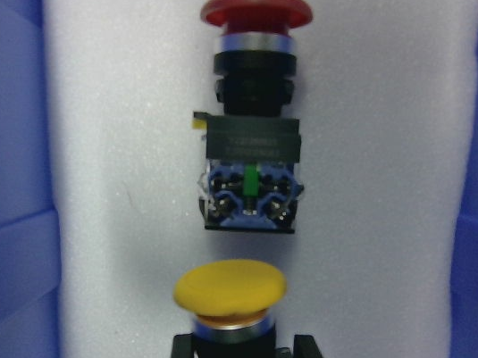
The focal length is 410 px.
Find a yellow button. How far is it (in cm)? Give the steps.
Pixel: (230, 287)
Endpoints: (174, 291), (285, 284)
Size in pixels = sqrt((285 - 174)^2 + (291 - 284)^2) = 111 px
Physical size: about 3.9 cm
Distance = focal length * physical size / size in pixels = 410 * 3.9 / 111 = 14.4 cm
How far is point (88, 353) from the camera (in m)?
0.185
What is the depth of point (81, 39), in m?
0.165
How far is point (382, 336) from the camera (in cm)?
18.2
